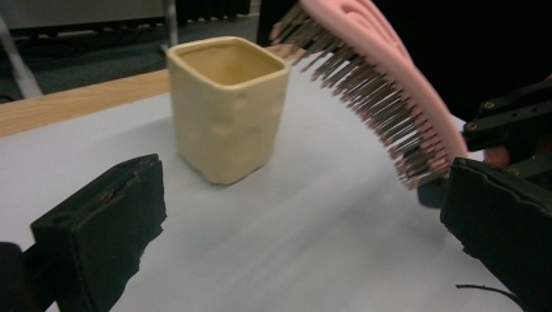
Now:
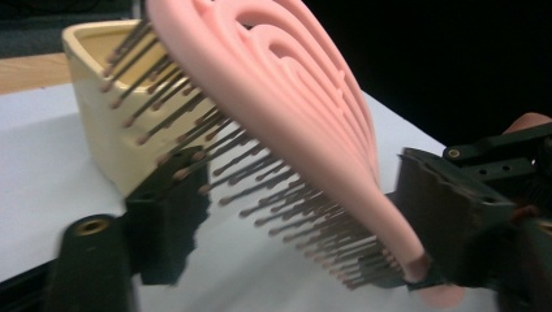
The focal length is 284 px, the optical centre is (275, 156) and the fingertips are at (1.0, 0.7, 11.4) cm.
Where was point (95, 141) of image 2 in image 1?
[186, 137]
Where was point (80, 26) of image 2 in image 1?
[176, 47]
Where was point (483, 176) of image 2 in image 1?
[515, 117]
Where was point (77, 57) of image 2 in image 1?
[182, 69]
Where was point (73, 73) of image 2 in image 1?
[173, 84]
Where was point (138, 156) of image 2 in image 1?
[227, 143]
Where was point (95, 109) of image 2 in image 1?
[190, 110]
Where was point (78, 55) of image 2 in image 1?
[183, 67]
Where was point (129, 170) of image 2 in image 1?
[217, 157]
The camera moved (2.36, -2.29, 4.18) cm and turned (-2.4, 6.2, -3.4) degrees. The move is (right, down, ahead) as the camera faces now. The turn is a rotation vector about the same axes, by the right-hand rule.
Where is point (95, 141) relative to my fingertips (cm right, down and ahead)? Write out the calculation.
Match in image 1: (186, 137)
Lens distortion: small
With the camera's turn undone = (186, 137) rotated by (2.4, -6.2, 3.4) degrees = (152, 118)
Disparity in x = 152 - 95 = 57 px
Pixels from centre = 152 - 275 = -123 px
Depth = (focal length × move right - pixels from centre × move ahead) / disparity = (284 × 2.36 - (-123) × 4.18) / 57 = (670.24 - (-514.14)) / 57 = 1184.38 / 57 = 20.8 cm
Right of the camera ≈ -13.4 cm
Down from the camera ≈ -1.1 cm
Offset = (right, down, depth) - fingertips = (-13.4, -1.1, 20.8) - (1.0, 0.7, 11.4) = (-14.4, -1.8, 9.4) cm
Between the fingers? no
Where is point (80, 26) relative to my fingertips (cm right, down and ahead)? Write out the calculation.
Match in image 1: (176, 47)
Lens distortion: small
With the camera's turn undone = (176, 47) rotated by (2.4, -6.2, 3.4) degrees = (145, 21)
Disparity in x = 145 - 80 = 65 px
Pixels from centre = 145 - 275 = -130 px
Depth = (focal length × move right - pixels from centre × move ahead) / disparity = (284 × 2.36 - (-130) × 4.18) / 65 = (670.24 - (-543.4)) / 65 = 1213.64 / 65 = 18.7 cm
Right of the camera ≈ -13.1 cm
Down from the camera ≈ -8.6 cm
Offset = (right, down, depth) - fingertips = (-13.1, -8.6, 18.7) - (1.0, 0.7, 11.4) = (-14.1, -9.3, 7.3) cm
Between the fingers? no
